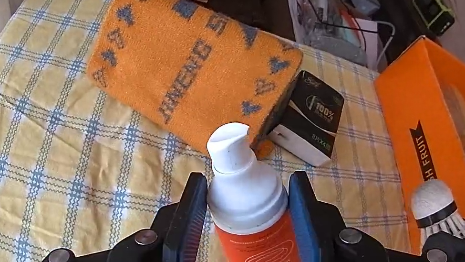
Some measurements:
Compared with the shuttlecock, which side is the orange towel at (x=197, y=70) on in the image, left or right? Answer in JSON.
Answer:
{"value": "left"}
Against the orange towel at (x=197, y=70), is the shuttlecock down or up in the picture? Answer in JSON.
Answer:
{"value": "down"}
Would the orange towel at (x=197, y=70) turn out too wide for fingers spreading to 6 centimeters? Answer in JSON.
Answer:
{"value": true}
